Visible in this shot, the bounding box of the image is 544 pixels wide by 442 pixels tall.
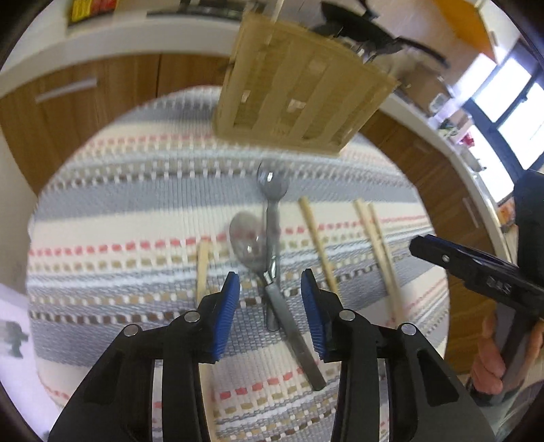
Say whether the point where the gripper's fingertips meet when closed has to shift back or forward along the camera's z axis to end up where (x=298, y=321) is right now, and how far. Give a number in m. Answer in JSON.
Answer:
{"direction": "forward", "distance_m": 0.032}

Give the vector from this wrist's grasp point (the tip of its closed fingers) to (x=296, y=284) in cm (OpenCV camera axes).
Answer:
(2.2, 1.7, 4.7)

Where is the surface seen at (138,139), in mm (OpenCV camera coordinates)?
(-147, -94, 183)

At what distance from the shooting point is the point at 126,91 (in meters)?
0.227

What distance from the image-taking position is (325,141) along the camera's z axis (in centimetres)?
25.7

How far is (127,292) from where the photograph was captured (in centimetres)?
12.3

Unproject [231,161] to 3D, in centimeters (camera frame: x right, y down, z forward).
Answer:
(-4.3, -6.8, 21.3)

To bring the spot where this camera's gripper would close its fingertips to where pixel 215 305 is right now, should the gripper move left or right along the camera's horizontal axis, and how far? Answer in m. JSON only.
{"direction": "left", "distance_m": 0.025}

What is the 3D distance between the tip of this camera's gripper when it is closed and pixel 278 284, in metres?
0.041

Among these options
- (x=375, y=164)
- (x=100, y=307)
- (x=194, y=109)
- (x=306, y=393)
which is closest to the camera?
(x=100, y=307)

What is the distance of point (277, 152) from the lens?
246 mm

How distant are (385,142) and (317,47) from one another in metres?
0.511

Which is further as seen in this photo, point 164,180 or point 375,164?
point 375,164

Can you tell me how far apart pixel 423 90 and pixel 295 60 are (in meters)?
1.082

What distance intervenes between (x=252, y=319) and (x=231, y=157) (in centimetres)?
16.2

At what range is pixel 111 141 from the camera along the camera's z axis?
16.9cm

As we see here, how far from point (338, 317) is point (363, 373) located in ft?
0.094

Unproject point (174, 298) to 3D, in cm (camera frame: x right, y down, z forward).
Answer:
(-7.2, 5.4, 13.6)

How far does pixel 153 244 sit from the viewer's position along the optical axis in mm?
148

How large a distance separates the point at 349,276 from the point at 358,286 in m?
0.015

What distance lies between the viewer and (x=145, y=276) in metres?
0.134

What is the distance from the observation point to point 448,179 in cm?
67.3

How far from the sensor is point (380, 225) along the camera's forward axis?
0.846 feet

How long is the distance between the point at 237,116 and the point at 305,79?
8.0 cm

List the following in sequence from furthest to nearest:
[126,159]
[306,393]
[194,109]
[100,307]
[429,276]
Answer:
[429,276]
[194,109]
[126,159]
[306,393]
[100,307]

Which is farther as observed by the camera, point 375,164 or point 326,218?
point 375,164
